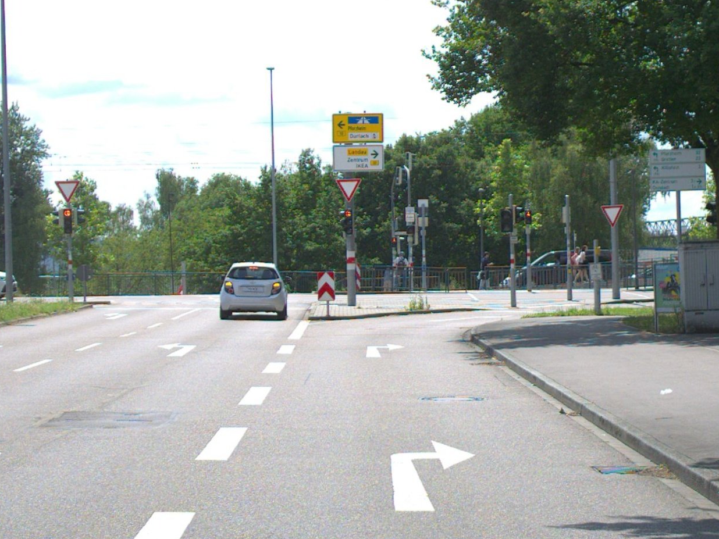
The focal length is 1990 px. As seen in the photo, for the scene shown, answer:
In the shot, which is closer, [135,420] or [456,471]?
[456,471]

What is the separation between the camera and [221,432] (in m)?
17.8

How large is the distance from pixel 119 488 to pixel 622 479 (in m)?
3.58

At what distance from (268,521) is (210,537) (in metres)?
0.71

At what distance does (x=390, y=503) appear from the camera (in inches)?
495

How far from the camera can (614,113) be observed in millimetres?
39778

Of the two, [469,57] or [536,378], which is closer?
[536,378]

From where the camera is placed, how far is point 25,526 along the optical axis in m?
11.4

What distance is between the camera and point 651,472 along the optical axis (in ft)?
47.9

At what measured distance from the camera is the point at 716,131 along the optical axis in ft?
125

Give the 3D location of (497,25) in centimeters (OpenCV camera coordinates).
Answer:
(276, -486, 3995)

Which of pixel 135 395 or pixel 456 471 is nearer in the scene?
pixel 456 471

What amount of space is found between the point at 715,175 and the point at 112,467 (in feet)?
74.7

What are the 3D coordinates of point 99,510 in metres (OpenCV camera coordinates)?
(-1.58, 1.46, 12.14)

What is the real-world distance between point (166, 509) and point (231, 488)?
3.85 feet

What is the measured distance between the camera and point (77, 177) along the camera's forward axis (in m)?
65.4

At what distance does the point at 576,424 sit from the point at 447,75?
76.1 feet

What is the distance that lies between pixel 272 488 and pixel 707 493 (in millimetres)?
2944

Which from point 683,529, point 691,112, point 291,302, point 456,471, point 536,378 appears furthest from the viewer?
point 291,302

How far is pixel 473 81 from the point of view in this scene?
4153cm

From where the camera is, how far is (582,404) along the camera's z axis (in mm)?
21448

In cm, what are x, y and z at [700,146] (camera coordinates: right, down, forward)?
(765, -274, 4464)

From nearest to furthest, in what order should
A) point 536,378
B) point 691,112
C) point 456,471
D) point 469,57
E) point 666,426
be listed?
point 456,471 < point 666,426 < point 536,378 < point 691,112 < point 469,57
